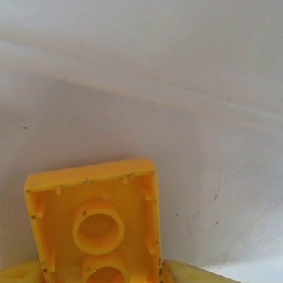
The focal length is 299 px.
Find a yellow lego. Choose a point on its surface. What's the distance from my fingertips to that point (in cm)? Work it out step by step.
Where the fingertips would meet: pixel (106, 274), depth ≈ 9.4 cm
Yellow lego: pixel (100, 251), depth ≈ 8.0 cm
Forward = object depth - fingertip depth = 8.0 - 9.4 = -1.4 cm
Right of the fingertips ≈ -0.2 cm
Down from the fingertips ≈ -1.1 cm
Straight-line distance = √(forward² + right² + down²) = √((-1.4)² + (-0.2)² + (-1.1)²) = 1.8 cm
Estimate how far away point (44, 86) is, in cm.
7.4
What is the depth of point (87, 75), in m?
0.075
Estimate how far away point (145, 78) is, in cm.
7.7
